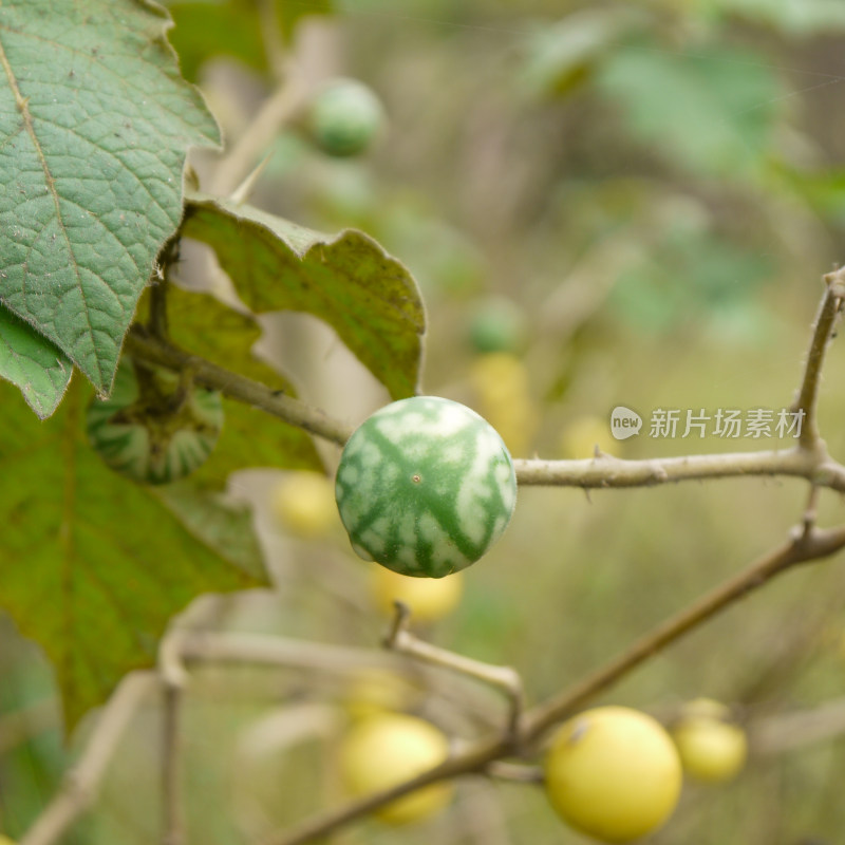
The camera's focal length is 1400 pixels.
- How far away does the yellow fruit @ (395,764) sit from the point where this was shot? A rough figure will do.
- 0.32 meters.
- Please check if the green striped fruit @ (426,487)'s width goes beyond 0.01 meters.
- Yes.
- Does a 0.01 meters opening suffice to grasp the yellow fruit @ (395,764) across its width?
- No.
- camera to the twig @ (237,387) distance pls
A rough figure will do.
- 0.20 meters.
